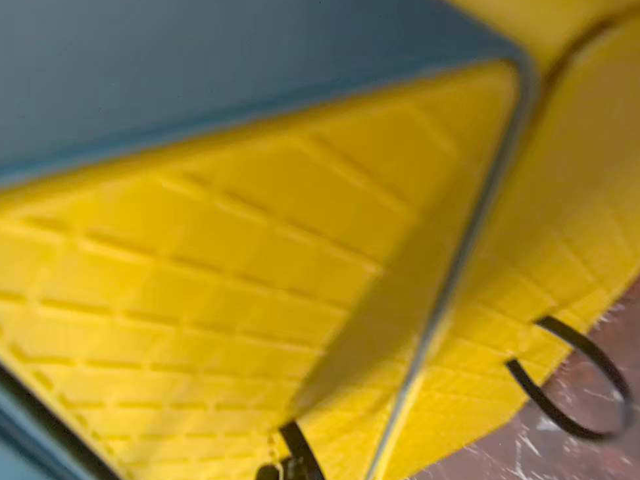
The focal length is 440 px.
Is the point at <310, 377> farther from the camera than the point at <389, 214>?
Answer: yes
I'd like the distance from the camera to the point at <170, 400>. Measure in centimetres. Write numbers in words.
Answer: seven centimetres
Find the distance between the point at <334, 323> and the camera. Measure in centimetres. Write numbers in words.
Answer: eight centimetres
depth of the point at <429, 367>
Measure in centimetres. Write numbers in words.
Answer: eleven centimetres
Who is nearer to the camera, the point at <494, 471> or the point at <541, 432>?
Answer: the point at <541, 432>
Say how far the point at <429, 367> is from the point at <494, 471>. Measure in centimetres. Write numbers in words.
Answer: seventeen centimetres
What is the direct line distance between the point at <170, 400> and the point at <334, 323> in centimetres? Write numbers in words.
Answer: three centimetres
